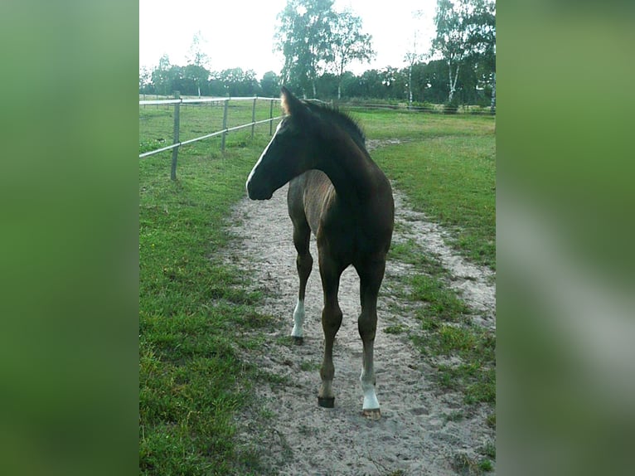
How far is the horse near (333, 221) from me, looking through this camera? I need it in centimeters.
330 centimeters
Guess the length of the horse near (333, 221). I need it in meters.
1.40 meters
